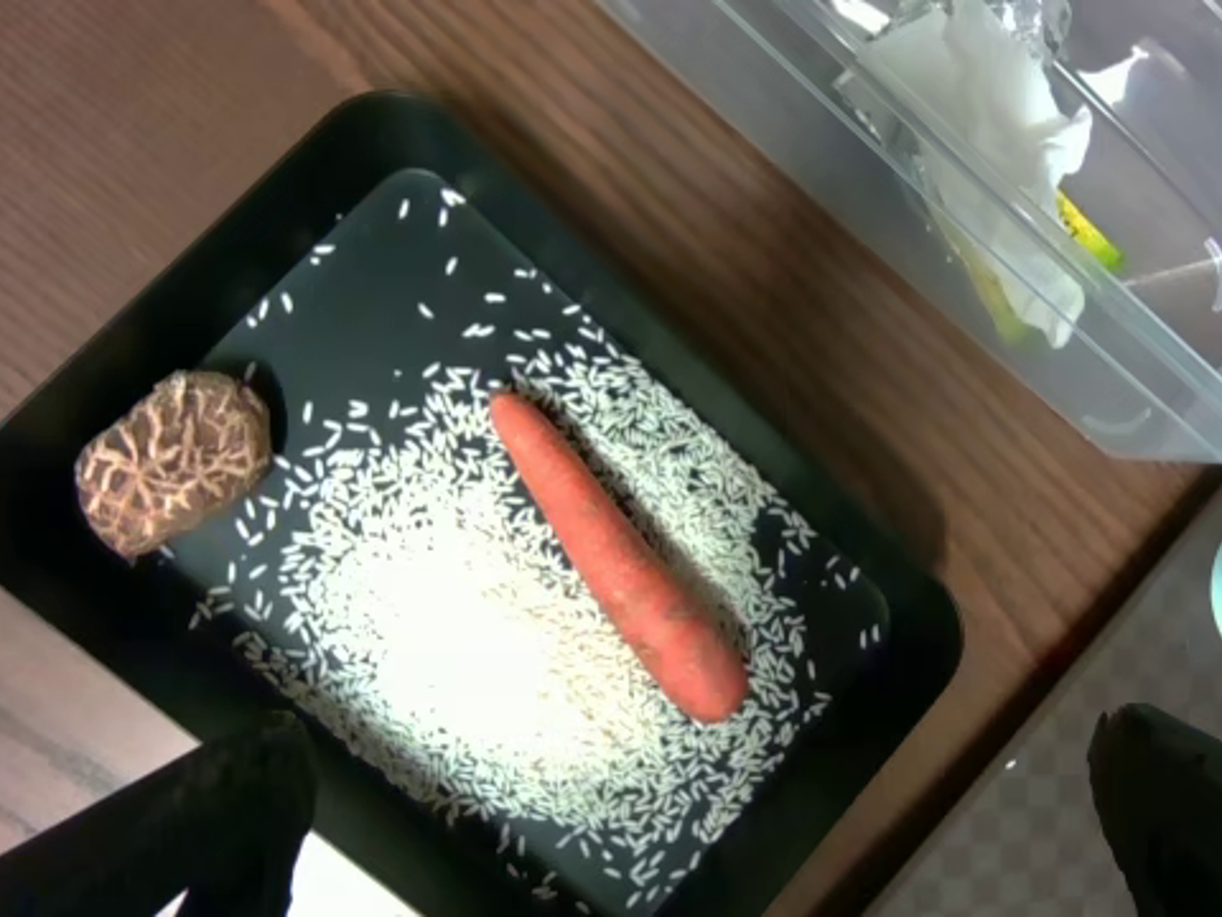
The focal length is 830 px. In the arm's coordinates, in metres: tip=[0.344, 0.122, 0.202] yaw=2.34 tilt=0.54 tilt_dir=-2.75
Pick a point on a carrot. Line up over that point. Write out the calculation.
Carrot: pixel (658, 615)
Going straight down, the gripper lands at: (580, 580)
Offset right in the picture: about 0.025 m
Offset up in the picture: about -0.012 m
Picture right, in the arm's axes = (cos(yaw), sin(yaw)) = (cos(2.34), sin(2.34)) = (-0.696, 0.718)
Picture up, in the arm's axes = (-sin(yaw), cos(yaw)) = (-0.718, -0.696)
Move = offset right * picture right + offset up * picture up = 0.025 * (-0.696, 0.718) + (-0.012) * (-0.718, -0.696) = (-0.009, 0.026) m
Target = tip + move = (0.344, 0.122) + (-0.009, 0.026) = (0.335, 0.148) m
Length of the move = sqrt((-0.009)^2 + 0.026^2) = 0.028 m
Lined up to begin with (within 0.02 m)? 0.028 >= 0.02, so no
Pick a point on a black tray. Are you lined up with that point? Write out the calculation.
Black tray: pixel (115, 602)
Going straight down, the gripper lands at: (580, 580)
Offset right in the picture: about -0.149 m
Offset up in the picture: about -0.007 m
Picture right, in the arm's axes = (cos(yaw), sin(yaw)) = (cos(2.34), sin(2.34)) = (-0.696, 0.718)
Picture up, in the arm's axes = (-sin(yaw), cos(yaw)) = (-0.718, -0.696)
Move = offset right * picture right + offset up * picture up = -0.149 * (-0.696, 0.718) + (-0.007) * (-0.718, -0.696) = (0.109, -0.102) m
Target = tip + move = (0.344, 0.122) + (0.109, -0.102) = (0.453, 0.020) m
Length of the move = sqrt(0.109^2 + (-0.102)^2) = 0.149 m
Lined up (within 0.02 m)? 0.149 >= 0.02, so no
